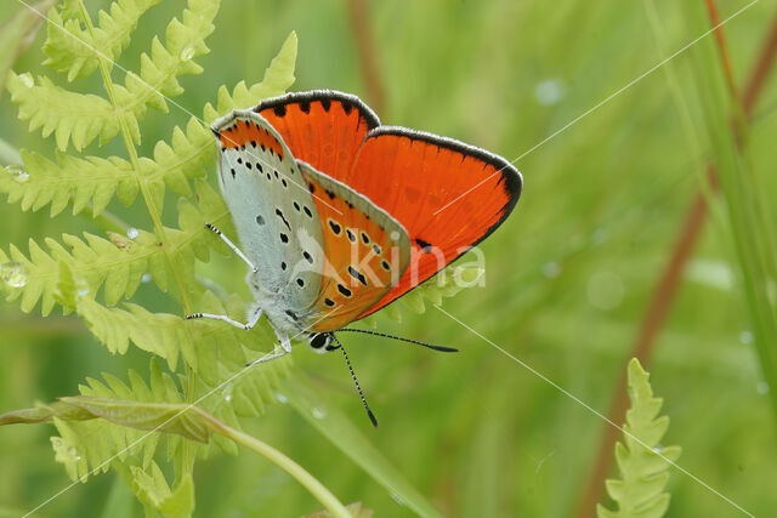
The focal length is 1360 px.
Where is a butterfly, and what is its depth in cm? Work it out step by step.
Position in the image: (347, 209)
Edge pixels: (209, 226), (520, 189)
Apparent span = √((520 − 209)² + (226 − 189)²) = 313 px
Actual span ≈ 2.3 cm
Depth = focal length × actual span ÷ apparent span = 1360 × 2.3 ÷ 313 = 10.0 cm
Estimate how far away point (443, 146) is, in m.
0.098
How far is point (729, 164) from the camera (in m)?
0.100
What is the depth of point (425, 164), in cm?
9.9
